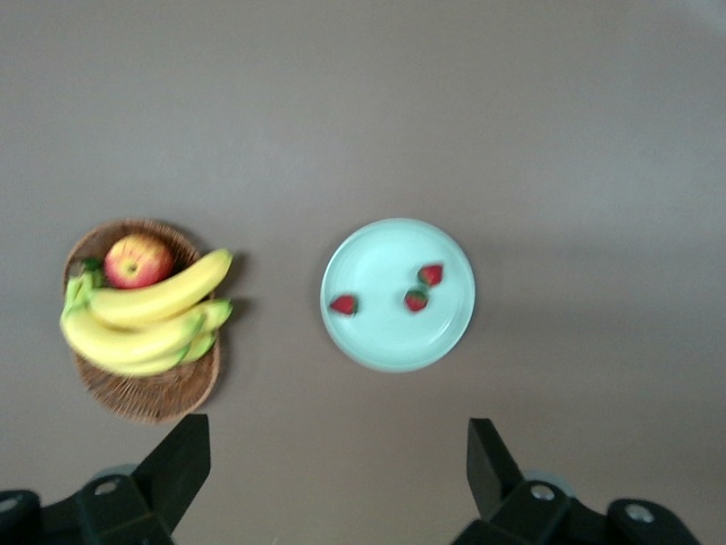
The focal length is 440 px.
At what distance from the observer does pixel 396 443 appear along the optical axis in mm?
632

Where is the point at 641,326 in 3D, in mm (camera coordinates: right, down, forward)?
(375, 67, 595)

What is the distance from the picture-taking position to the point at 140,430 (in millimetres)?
642

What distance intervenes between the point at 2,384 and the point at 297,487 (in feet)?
1.50

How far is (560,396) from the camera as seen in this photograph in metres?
0.61

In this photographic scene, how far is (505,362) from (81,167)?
2.078ft

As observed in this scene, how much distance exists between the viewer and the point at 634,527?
0.298ft

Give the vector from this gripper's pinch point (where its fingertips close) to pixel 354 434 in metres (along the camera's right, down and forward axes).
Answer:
(-0.007, 0.164, 0.468)

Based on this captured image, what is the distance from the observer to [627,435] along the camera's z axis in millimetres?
619

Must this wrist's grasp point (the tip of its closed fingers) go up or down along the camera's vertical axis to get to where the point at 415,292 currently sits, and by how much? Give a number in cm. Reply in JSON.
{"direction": "up", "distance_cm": 4.3}

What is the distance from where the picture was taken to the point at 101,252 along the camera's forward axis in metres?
0.57

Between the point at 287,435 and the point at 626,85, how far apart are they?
65.1 centimetres

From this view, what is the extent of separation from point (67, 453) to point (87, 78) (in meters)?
0.53

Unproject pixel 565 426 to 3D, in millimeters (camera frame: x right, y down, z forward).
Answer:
(282, 211, 620)

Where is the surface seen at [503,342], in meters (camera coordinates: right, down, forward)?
(0.188, 0.089, 0.605)

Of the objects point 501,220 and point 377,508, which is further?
point 377,508

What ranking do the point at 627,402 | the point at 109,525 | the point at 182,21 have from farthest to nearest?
1. the point at 627,402
2. the point at 182,21
3. the point at 109,525

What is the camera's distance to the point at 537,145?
562 millimetres

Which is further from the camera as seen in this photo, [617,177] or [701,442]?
[701,442]

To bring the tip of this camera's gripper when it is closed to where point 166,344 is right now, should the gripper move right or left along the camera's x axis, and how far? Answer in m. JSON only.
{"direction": "left", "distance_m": 0.223}

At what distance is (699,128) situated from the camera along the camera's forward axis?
553mm

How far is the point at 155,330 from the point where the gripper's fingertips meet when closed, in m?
0.43

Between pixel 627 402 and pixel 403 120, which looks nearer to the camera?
pixel 403 120

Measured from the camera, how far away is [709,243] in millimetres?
575

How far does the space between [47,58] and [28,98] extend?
0.187 feet

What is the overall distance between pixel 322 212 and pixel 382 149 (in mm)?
114

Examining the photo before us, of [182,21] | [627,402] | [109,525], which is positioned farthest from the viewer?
[627,402]
